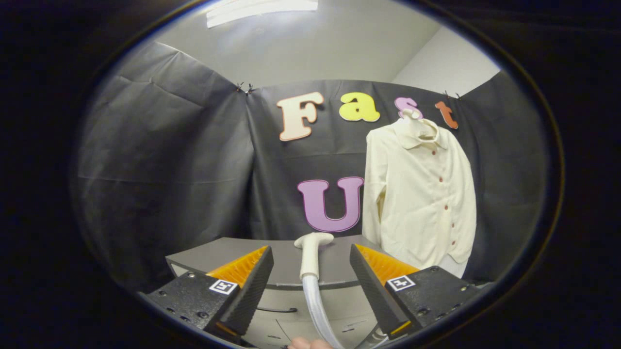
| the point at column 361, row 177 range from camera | 74.2 cm |
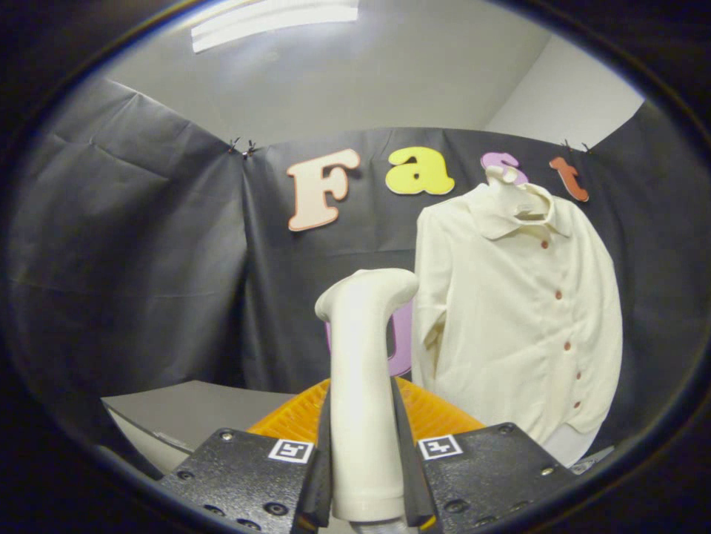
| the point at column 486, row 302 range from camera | 30.2 cm |
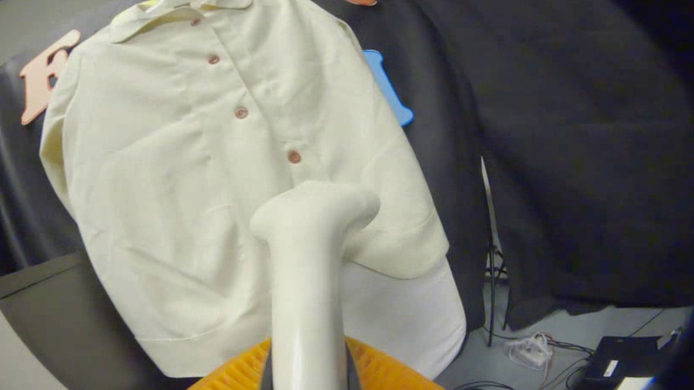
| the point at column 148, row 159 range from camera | 24.8 cm |
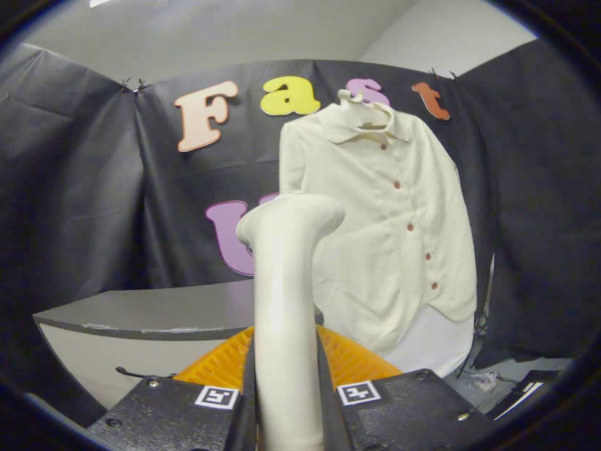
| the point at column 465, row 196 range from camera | 84.7 cm |
